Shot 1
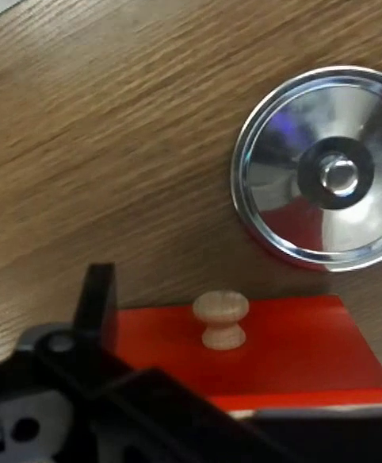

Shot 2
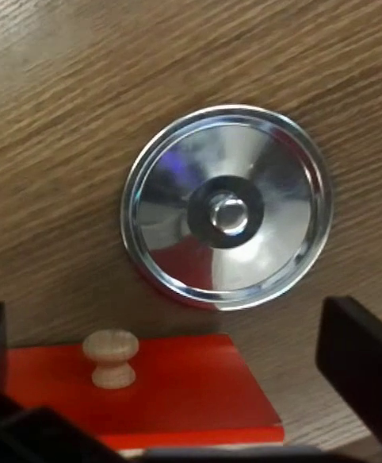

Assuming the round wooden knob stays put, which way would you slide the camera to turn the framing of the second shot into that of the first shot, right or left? left
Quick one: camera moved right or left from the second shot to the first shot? left
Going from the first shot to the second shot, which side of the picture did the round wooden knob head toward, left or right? left
